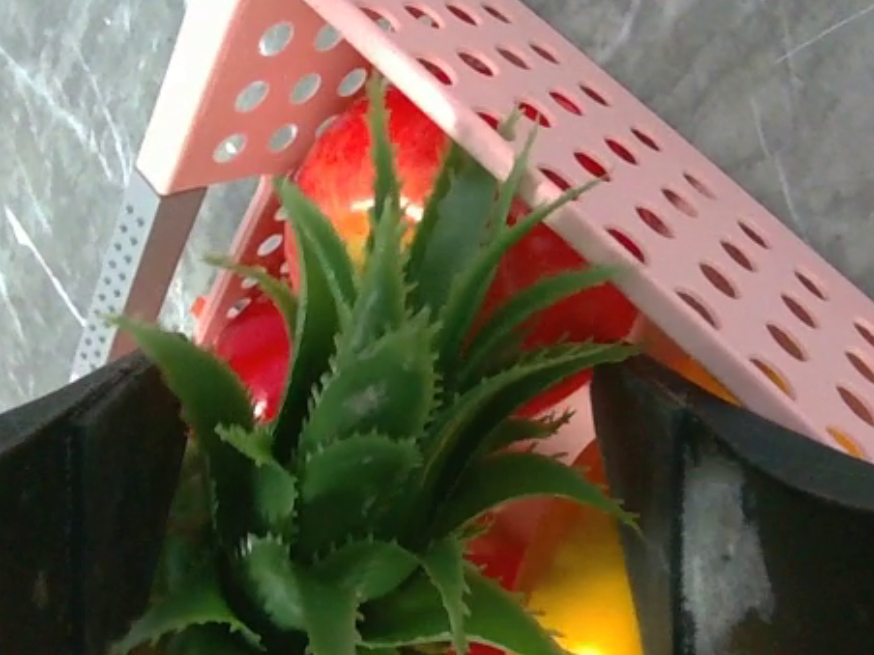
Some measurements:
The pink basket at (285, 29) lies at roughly 14.8cm from the camera.
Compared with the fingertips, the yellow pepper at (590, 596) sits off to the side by 3.2cm right.
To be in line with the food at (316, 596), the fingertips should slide 1.1cm left.
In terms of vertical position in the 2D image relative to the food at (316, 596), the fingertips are further up.
